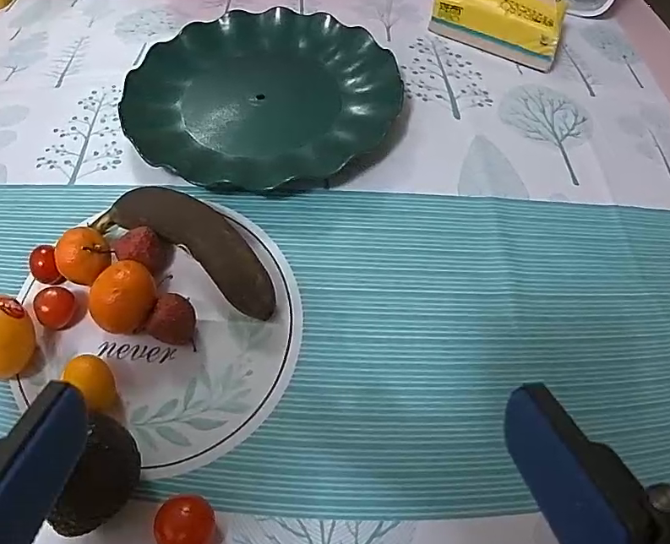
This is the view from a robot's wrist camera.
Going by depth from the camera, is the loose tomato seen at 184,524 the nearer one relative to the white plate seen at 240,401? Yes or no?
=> Yes
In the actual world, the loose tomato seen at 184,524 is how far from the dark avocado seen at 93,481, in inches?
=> approx 2.0 in
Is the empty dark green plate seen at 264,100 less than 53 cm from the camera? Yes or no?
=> Yes
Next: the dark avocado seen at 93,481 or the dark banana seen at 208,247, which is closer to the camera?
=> The dark avocado is nearer the lens.
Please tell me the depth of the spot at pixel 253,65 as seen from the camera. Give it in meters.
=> Roughly 0.448 m from the viewpoint.
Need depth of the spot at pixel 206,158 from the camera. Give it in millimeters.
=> About 384 mm.
